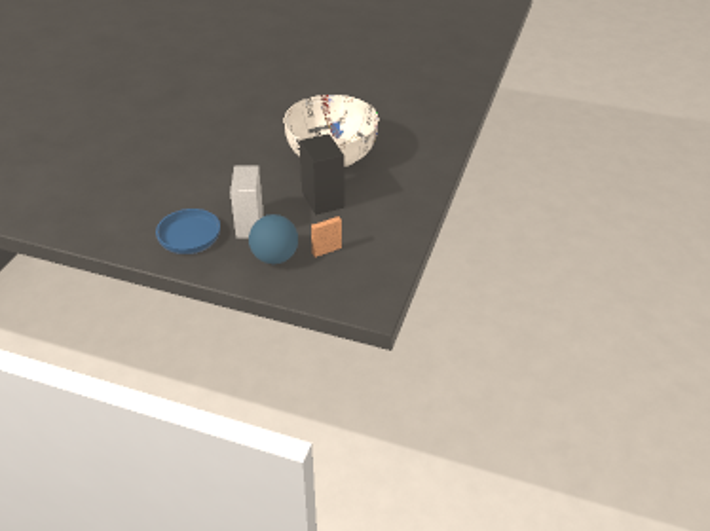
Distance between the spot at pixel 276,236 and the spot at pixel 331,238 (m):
0.085
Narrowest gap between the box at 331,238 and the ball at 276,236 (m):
0.018
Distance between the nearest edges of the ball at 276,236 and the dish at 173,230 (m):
0.056
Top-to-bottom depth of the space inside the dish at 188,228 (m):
0.012
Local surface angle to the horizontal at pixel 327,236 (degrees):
89
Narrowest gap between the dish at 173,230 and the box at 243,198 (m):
0.022
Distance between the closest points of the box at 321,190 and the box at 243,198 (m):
0.069
